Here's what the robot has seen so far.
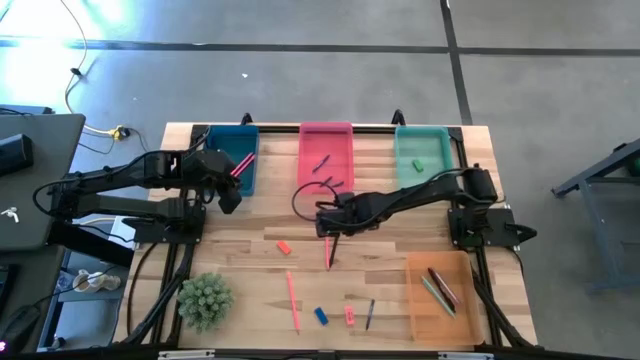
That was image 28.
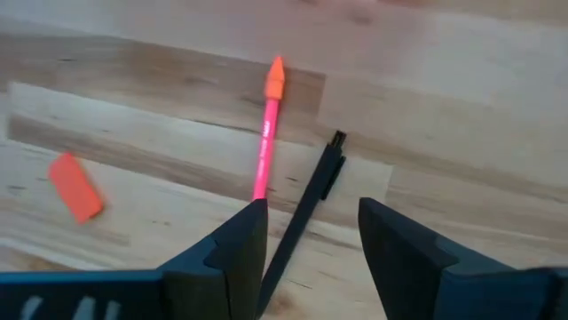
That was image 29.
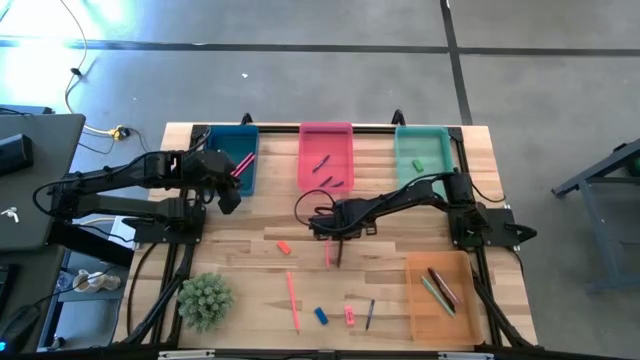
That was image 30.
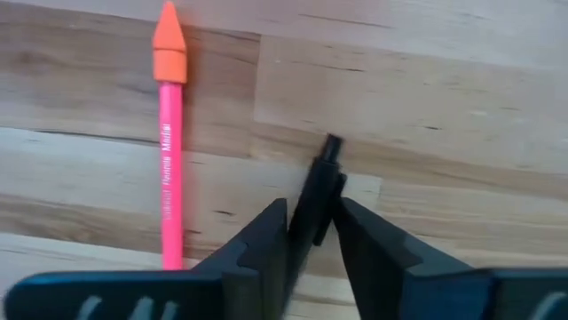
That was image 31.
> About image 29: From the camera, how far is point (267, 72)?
178 mm.
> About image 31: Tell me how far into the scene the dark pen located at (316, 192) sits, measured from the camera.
101 mm.
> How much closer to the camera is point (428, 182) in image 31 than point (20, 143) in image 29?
113 mm.
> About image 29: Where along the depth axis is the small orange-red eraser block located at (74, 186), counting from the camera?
212 mm.
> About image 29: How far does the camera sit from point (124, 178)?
206 mm.
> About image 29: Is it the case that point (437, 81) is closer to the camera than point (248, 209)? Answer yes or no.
No.
